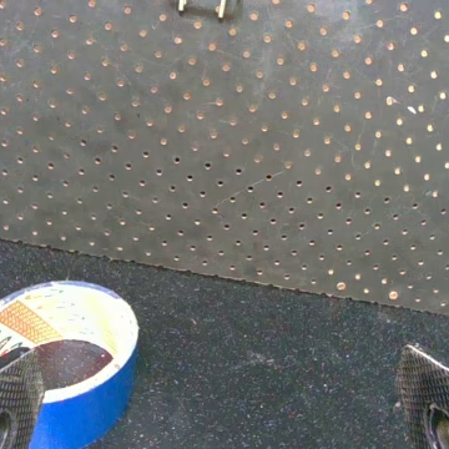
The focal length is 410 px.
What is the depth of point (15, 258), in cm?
34.4
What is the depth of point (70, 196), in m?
0.361
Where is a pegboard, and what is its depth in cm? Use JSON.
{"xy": [354, 150], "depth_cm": 32.8}
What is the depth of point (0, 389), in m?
0.079
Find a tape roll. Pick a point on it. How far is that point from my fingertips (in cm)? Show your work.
Where the fingertips would meet: at (222, 354), depth ≈ 9.9 cm
Tape roll: at (69, 317), depth ≈ 25.8 cm
Ahead = object depth - fingertip depth = 25.8 - 9.9 = 15.9 cm
Right of the fingertips ≈ -9.6 cm
Down from the fingertips ≈ 2.6 cm
Total distance = sqrt(ahead^2 + right^2 + down^2) = sqrt(15.9^2 + (-9.6)^2 + 2.6^2) = 18.8 cm
